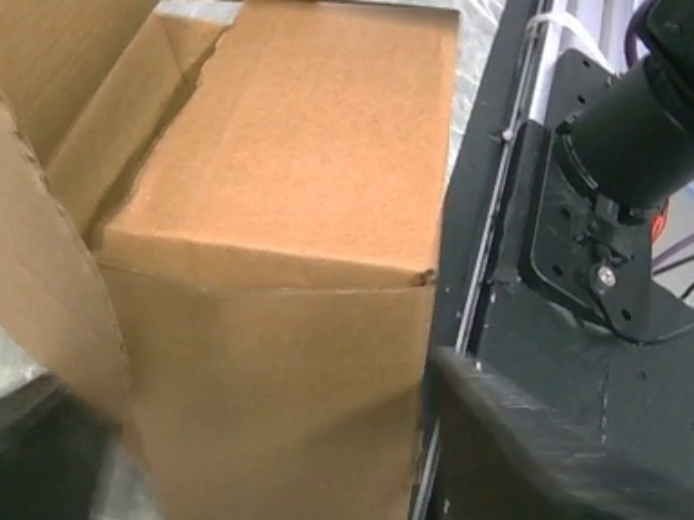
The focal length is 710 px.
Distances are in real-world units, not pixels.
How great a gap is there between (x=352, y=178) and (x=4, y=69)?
59 millimetres

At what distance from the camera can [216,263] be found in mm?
112

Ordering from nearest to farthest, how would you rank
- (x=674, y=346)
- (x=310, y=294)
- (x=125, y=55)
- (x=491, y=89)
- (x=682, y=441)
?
(x=310, y=294), (x=125, y=55), (x=682, y=441), (x=674, y=346), (x=491, y=89)

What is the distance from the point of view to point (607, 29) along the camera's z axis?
0.510 meters

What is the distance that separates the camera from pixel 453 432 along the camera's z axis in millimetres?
121

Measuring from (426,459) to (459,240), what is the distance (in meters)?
0.110

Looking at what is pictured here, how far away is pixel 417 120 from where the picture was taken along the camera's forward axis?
0.142 m

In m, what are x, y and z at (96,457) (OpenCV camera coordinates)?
(-0.046, 0.036, 0.127)

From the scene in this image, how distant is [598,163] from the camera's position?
1.189 feet

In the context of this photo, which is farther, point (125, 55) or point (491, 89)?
point (491, 89)

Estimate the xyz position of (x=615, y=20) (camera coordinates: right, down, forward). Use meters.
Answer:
(0.192, -0.171, 0.523)

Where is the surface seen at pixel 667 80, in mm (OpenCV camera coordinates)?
(146, -82, 334)

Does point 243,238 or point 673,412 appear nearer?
point 243,238

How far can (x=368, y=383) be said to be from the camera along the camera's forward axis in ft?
0.403

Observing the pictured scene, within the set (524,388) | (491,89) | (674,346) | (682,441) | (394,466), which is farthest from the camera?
(491,89)

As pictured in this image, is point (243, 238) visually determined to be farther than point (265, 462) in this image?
No

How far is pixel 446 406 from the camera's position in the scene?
0.420 ft

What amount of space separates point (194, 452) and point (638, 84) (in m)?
0.291

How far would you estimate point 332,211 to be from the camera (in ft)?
0.389

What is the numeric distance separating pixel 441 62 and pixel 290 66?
3.4 centimetres

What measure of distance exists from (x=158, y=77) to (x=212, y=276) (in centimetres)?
8.4

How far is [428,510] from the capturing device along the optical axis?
246 mm

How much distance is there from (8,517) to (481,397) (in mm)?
70
